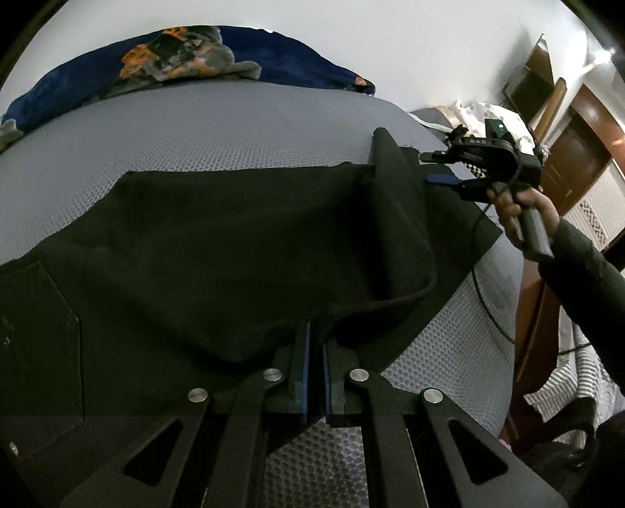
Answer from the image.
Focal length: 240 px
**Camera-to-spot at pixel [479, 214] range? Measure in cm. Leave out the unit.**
37.0

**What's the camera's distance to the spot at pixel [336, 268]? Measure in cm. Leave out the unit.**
19.0

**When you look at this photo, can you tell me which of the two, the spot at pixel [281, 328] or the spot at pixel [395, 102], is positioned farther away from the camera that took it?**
spot at pixel [395, 102]

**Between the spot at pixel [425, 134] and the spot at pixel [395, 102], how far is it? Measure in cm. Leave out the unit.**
30.7

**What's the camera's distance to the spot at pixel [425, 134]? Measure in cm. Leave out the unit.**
55.4

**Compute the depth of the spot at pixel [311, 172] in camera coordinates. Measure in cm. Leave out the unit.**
24.9

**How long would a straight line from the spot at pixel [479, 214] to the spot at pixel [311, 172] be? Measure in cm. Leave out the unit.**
33.5

